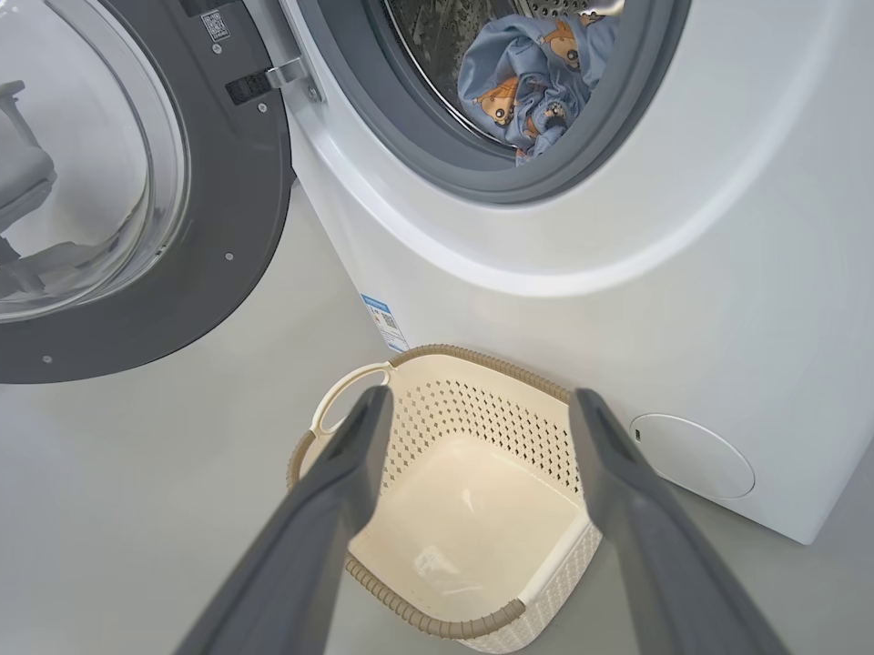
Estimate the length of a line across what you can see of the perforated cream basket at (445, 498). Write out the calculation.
True size ~ 22.7 cm
Opposite edges: (386, 605), (518, 368)
Size in pixels = sqrt((518 - 386)**2 + (605 - 368)**2) = 271 px
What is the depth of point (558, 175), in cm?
30.1
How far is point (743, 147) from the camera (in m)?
0.209
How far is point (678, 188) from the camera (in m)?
0.247
